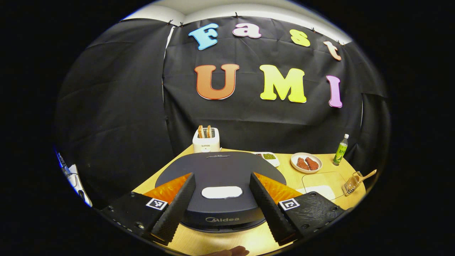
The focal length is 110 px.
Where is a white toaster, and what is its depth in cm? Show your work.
Location: (206, 140)
Edge pixels: (192, 141), (219, 139)
Apparent span = sqrt((219 - 192)^2 + (141 - 139)^2) = 27 px
Physical span: about 11.1 cm
Depth = focal length * physical span / apparent span = 110 * 11.1 / 27 = 45.2 cm
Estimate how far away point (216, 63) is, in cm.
67.3
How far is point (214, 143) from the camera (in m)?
0.46
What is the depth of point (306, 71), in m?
0.58
